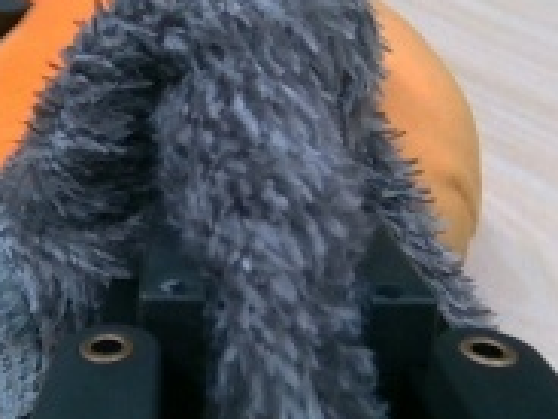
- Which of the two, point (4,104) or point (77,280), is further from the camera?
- Point (4,104).
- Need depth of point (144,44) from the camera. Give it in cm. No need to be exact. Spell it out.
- Nine centimetres.
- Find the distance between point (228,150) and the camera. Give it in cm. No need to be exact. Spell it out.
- Eight centimetres.
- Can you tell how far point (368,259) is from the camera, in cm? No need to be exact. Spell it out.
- Eight centimetres.
